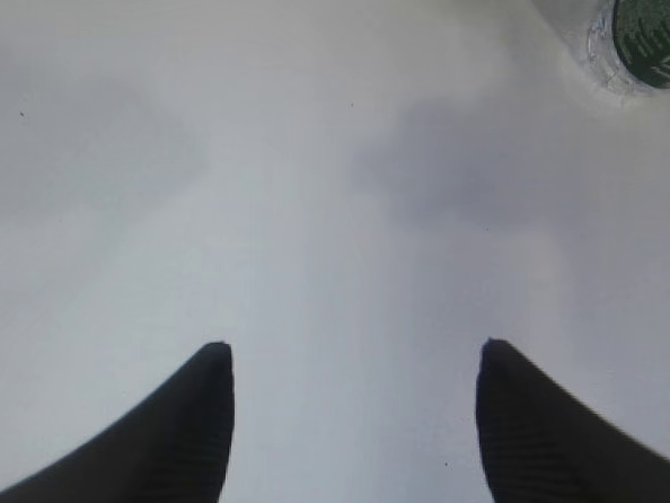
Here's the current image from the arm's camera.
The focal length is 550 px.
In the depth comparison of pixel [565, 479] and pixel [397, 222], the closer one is pixel [565, 479].
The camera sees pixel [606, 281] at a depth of 28.9 cm.
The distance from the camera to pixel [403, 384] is 28.3 cm.
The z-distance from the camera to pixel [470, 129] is 28.0 cm.
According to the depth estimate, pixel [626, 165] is 28.7 cm from the camera.
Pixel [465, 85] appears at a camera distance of 27.8 cm.
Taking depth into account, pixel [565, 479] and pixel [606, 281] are 24.0 cm apart.
